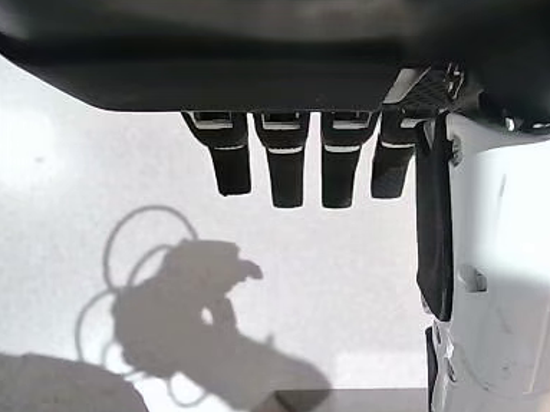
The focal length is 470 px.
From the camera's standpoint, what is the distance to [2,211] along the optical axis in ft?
1.751

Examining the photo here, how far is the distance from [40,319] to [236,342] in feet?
0.688

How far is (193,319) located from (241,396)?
0.353 feet

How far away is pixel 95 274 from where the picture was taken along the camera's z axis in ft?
1.768

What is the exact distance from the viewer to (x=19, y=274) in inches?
20.44

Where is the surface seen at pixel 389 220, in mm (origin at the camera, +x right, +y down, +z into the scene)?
(165, 21, 654)

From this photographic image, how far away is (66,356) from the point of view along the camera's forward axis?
0.507 meters

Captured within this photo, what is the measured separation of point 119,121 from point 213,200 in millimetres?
147

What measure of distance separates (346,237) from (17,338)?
1.303 ft

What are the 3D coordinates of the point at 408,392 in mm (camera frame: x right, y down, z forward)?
(167, 235, 557)

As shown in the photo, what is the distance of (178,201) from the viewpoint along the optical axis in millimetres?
588

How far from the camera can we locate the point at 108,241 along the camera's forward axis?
0.553 m

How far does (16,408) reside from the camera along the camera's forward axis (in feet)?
1.578

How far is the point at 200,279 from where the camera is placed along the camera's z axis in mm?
566

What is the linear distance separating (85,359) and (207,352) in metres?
0.128

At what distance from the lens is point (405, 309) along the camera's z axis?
24.49 inches

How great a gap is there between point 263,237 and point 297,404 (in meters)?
0.207

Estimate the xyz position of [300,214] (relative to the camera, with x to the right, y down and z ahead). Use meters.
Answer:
(0.035, 0.013, 0.623)
